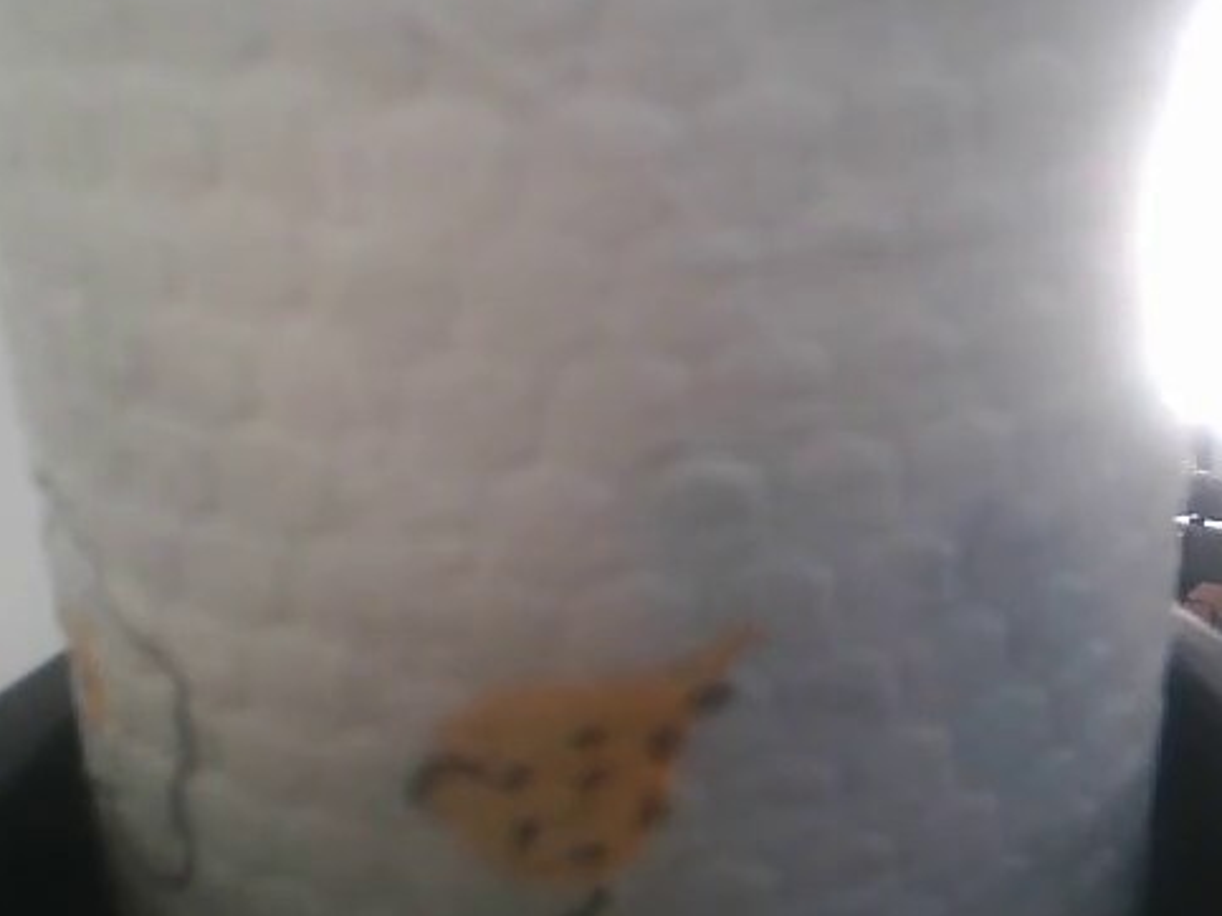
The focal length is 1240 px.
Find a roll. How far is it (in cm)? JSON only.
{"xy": [585, 335], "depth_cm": 5.8}
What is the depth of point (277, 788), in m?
0.07
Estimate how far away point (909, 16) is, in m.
0.06
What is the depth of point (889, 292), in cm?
6.0
